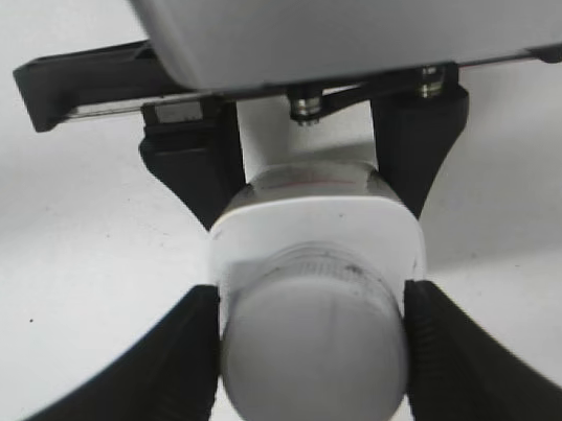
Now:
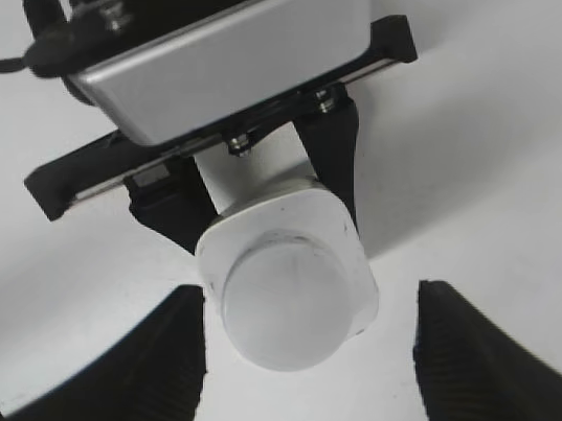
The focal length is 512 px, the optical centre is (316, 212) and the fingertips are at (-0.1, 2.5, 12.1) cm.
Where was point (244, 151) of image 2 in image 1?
[310, 121]
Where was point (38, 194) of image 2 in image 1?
[27, 93]
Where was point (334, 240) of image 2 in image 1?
[396, 279]
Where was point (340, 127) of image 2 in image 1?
[440, 124]
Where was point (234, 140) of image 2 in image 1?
[302, 102]
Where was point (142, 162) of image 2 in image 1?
[173, 92]
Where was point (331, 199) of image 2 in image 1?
[408, 220]
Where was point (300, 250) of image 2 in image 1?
[350, 294]
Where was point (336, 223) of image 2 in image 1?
[406, 256]
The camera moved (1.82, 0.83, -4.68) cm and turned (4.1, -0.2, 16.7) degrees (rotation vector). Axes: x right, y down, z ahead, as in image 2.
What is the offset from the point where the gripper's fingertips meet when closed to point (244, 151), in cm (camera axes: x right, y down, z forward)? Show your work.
Same point in image 1: (310, 121)
Lens distortion: small
With the camera's turn undone = (310, 121) rotated by (-4.1, 0.2, -16.7) degrees = (291, 163)
Shift in x = 291 − 244 = 47 px
Pixels from centre = 291 − 316 = -25 px
Depth = (focal length × move right − pixels from centre × move ahead) / shift = (512 × 1.82 − (-25) × (-4.68)) / 47 = (931.84 − 117) / 47 = 814.84 / 47 = 17.3 cm
Right of the camera = (x − centre x) × depth / focal length = (244 − 316) × 17.3 / 512 = -2.4 cm
Down from the camera = (y − centre y) × depth / focal length = (151 − 212) × 17.3 / 512 = -2.1 cm
Offset = (right, down, depth) − fingertips = (-2.4, -2.1, 17.3) − (-0.1, 2.5, 12.1) = (-2.3, -4.6, 5.2) cm
Is that point where the fingertips would close? no
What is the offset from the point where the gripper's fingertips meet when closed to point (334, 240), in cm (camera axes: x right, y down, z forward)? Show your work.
Same point in image 1: (396, 279)
Lens distortion: small
With the camera's turn undone = (396, 279) rotated by (-4.1, 0.2, -16.7) degrees = (420, 290)
Shift in x = 420 − 334 = 86 px
Pixels from centre = 420 − 316 = 104 px
Depth = (focal length × move right − pixels from centre × move ahead) / shift = (512 × 1.82 − 104 × (-4.68)) / 86 = (931.84 − (-486.72)) / 86 = 1418.56 / 86 = 16.5 cm
Right of the camera = (x − centre x) × depth / focal length = (334 − 316) × 16.5 / 512 = 0.6 cm
Down from the camera = (y − centre y) × depth / focal length = (240 − 212) × 16.5 / 512 = 0.9 cm
Offset = (right, down, depth) − fingertips = (0.6, 0.9, 16.5) − (-0.1, 2.5, 12.1) = (0.7, -1.6, 4.4) cm
Is that point where the fingertips would close? no
